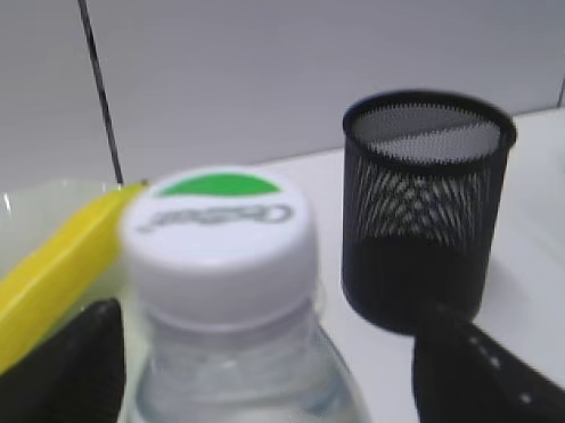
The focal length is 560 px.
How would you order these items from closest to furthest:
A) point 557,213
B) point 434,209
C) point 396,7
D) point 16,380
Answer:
point 16,380
point 434,209
point 557,213
point 396,7

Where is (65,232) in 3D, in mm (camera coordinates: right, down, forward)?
(-118, 11, 300)

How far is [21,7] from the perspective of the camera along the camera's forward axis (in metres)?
0.35

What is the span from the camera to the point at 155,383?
27.6cm

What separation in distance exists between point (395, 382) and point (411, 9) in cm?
28.2

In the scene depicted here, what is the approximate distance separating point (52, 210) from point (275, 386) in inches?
6.45

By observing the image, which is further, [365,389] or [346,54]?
[346,54]

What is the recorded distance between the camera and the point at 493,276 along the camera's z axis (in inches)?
13.22

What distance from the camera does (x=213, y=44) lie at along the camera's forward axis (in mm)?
396

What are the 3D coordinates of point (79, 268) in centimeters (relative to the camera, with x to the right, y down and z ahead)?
(-10.7, 3.0, 29.3)

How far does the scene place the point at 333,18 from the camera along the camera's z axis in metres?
0.41

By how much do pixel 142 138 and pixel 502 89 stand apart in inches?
12.16

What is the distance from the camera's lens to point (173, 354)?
28.7 cm

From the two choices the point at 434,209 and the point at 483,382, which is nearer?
the point at 483,382

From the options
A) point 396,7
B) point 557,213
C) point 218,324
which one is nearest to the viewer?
point 218,324

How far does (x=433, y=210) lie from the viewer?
0.26m

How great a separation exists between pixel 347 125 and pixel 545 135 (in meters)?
0.27

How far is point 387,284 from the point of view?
0.961ft

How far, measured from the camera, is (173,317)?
299 millimetres

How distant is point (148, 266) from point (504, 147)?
0.19 meters

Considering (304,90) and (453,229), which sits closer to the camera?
(453,229)

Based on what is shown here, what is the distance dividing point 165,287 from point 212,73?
0.580ft

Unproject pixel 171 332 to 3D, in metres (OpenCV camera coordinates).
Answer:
(-0.059, 0.064, 0.296)
